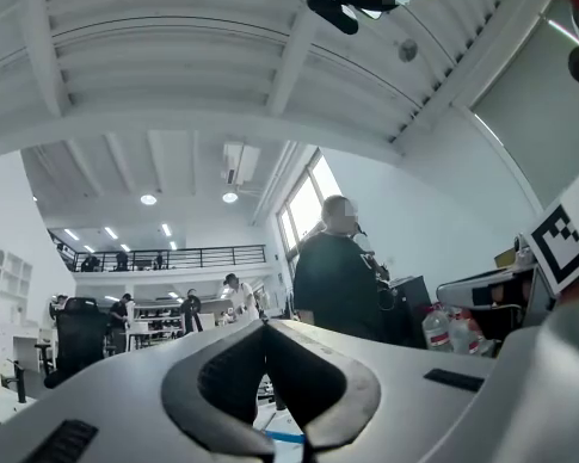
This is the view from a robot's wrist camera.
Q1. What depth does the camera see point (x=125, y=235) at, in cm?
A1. Approx. 535 cm.

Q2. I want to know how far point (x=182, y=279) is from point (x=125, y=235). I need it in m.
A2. Approx. 2.99 m.

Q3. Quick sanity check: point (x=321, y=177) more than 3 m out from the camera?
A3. Yes.

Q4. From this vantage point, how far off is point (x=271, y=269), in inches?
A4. Approx. 283 in.

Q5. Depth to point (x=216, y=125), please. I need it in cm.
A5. Approx. 135 cm.

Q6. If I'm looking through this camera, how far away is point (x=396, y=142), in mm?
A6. Approx. 2482 mm.

